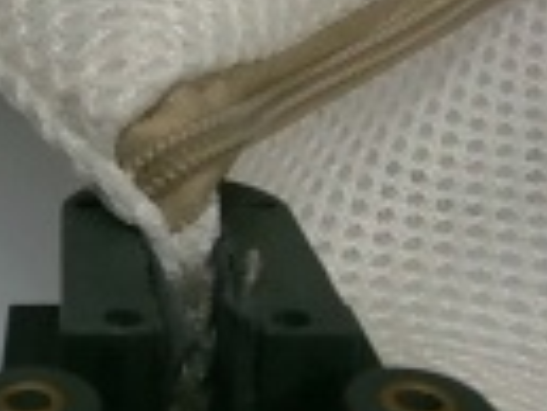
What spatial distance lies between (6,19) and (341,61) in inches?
1.88

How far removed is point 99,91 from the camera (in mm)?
98

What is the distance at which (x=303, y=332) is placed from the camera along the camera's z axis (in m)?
0.076

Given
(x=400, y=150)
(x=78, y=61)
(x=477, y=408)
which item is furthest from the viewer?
(x=400, y=150)

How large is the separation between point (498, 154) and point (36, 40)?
2.70 inches

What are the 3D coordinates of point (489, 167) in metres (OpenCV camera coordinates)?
(0.029, -0.005, 0.135)

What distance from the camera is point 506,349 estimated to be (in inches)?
4.50

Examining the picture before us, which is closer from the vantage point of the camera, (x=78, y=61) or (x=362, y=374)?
(x=362, y=374)

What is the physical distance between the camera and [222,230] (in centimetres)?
9.8

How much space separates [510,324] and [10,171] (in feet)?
0.312

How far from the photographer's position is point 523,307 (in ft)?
0.391

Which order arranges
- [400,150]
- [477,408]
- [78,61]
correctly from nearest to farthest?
[477,408], [78,61], [400,150]

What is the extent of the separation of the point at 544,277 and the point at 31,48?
0.069 meters

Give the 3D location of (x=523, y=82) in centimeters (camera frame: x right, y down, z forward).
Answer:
(3.6, -1.8, 14.5)

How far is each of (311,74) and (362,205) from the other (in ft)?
0.062

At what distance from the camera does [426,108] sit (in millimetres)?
138

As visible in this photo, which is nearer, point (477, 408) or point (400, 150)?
point (477, 408)

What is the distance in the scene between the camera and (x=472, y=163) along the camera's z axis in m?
0.136

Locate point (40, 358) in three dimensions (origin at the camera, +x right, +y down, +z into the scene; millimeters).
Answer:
(-21, 14, 81)

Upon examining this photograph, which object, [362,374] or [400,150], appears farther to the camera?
[400,150]

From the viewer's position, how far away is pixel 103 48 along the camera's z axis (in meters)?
0.099

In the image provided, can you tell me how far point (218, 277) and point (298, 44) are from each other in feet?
0.147

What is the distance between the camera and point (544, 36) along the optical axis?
5.95 inches
